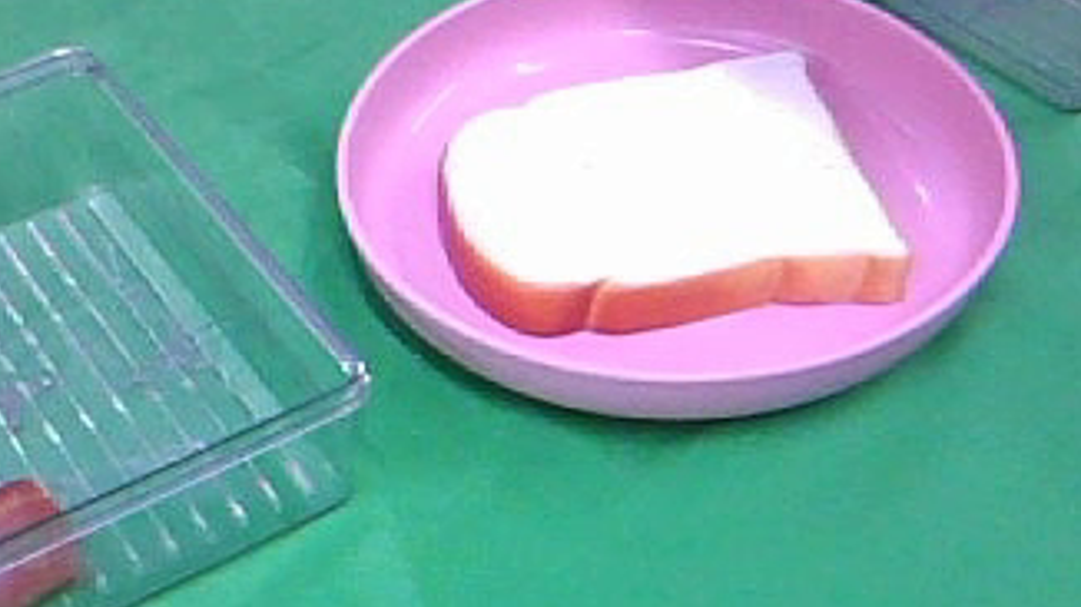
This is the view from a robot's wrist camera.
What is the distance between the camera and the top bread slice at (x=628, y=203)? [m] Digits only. 0.504
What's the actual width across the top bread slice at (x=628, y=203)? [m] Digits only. 0.131
